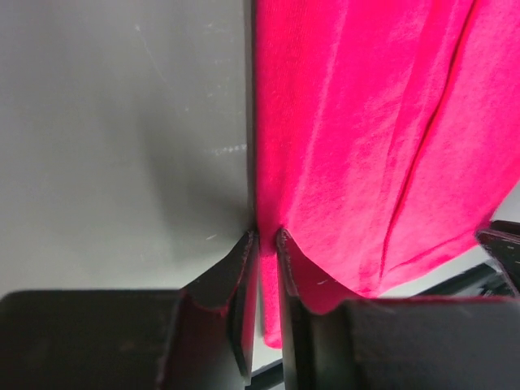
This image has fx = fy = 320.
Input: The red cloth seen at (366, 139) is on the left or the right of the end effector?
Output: right
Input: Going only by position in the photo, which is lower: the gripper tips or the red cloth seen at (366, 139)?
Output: the gripper tips
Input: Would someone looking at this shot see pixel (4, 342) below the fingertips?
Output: yes
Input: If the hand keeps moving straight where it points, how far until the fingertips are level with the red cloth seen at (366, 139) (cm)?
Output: 3.2 cm
